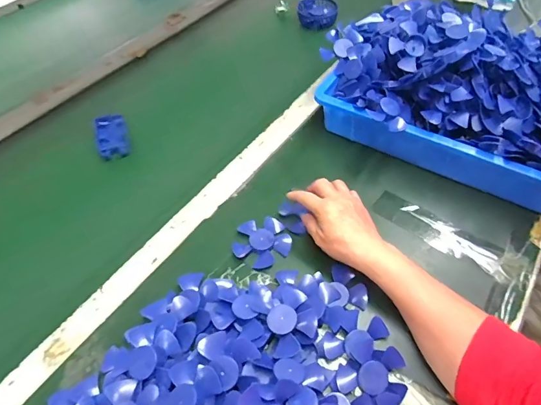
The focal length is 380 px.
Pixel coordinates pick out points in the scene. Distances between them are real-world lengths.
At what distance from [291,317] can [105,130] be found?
1.459ft

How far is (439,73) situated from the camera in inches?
18.22

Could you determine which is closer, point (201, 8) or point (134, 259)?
point (134, 259)

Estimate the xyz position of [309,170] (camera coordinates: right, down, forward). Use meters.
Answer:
(0.059, -0.048, 0.560)

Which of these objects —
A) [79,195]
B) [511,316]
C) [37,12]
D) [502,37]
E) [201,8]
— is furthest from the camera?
[37,12]

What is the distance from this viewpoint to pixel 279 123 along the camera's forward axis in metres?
0.627

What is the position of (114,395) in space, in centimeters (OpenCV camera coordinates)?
(-14.6, 18.5, 39.7)

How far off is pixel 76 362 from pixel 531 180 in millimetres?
568

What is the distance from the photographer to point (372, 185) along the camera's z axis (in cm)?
54.0

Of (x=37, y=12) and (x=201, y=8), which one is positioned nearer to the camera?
(x=201, y=8)

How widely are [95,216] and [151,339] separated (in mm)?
253

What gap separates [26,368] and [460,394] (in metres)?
0.447

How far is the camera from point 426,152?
51.6cm

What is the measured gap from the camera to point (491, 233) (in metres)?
0.474

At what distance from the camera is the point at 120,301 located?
0.481 m

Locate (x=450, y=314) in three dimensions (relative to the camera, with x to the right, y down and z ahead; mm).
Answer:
(186, 115, 375)

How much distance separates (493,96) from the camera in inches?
17.88

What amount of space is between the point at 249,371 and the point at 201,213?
0.224 m

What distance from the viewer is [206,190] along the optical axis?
1.831 ft

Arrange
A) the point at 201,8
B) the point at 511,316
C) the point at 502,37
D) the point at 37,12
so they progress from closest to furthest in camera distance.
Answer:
the point at 511,316, the point at 502,37, the point at 201,8, the point at 37,12

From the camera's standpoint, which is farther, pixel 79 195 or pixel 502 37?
pixel 79 195

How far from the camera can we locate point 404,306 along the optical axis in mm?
401

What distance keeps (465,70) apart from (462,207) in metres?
0.186
